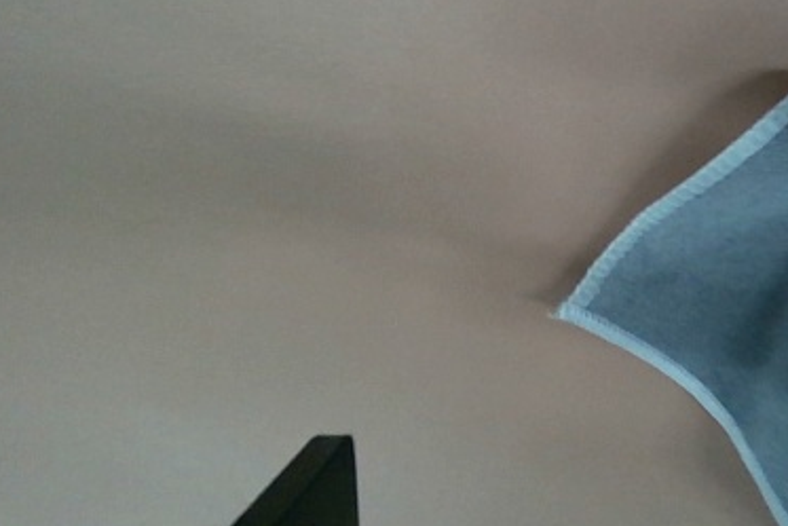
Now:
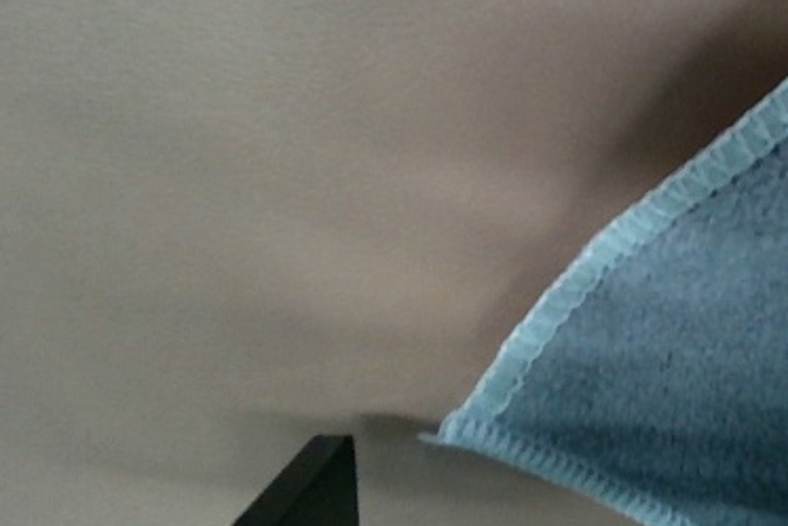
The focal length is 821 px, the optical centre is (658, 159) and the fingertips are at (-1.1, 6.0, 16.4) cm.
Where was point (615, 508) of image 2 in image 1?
[646, 359]
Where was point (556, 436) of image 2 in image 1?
[615, 318]
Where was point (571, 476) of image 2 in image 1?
[624, 341]
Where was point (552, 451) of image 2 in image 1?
[613, 326]
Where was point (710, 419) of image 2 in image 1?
[696, 311]
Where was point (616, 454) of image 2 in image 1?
[646, 330]
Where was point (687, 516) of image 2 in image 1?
[683, 366]
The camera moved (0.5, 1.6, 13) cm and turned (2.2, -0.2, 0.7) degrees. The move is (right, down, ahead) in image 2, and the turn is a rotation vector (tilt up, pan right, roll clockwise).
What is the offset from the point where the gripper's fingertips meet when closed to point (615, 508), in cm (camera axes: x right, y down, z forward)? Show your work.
In image 1: (646, 359)
Lens distortion: small
Corrected for the turn = (646, 359) rotated by (-2.2, 0.2, -0.7) degrees = (651, 393)
Shift in y = 393 - 508 = -115 px
Pixels from centre = 393 - 159 = 234 px
Depth = (focal length × move down - pixels from centre × move ahead) / shift = (821 × 1.6 - 234 × 13) / (-115) = (1313.6 - 3042) / (-115) = -1728.4 / (-115) = 15.0 cm
Right of the camera = (x - centre x) × depth / focal length = (615 - 658) × 15.0 / 821 = -0.8 cm
Down from the camera = (y - centre y) × depth / focal length = (508 - 159) × 15.0 / 821 = 6.4 cm
From the fingertips = (right, down, depth) - fingertips = (-0.8, 6.4, 15.0) - (-1.1, 6.0, 16.4) = (0.3, 0.4, -1.4) cm
Between the fingers? yes
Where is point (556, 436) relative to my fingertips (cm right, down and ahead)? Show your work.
In image 1: (615, 318)
Lens distortion: small
Corrected for the turn = (615, 318) rotated by (-2.2, 0.2, -0.7) degrees = (620, 351)
Shift in y = 351 - 436 = -85 px
Pixels from centre = 351 - 159 = 192 px
Depth = (focal length × move down - pixels from centre × move ahead) / shift = (821 × 1.6 - 192 × 13) / (-85) = (1313.6 - 2496) / (-85) = -1182.4 / (-85) = 13.9 cm
Right of the camera = (x - centre x) × depth / focal length = (556 - 658) × 13.9 / 821 = -1.7 cm
Down from the camera = (y - centre y) × depth / focal length = (436 - 159) × 13.9 / 821 = 4.7 cm
From the fingertips = (right, down, depth) - fingertips = (-1.7, 4.7, 13.9) - (-1.1, 6.0, 16.4) = (-0.6, -1.3, -2.5) cm
Between the fingers? maybe
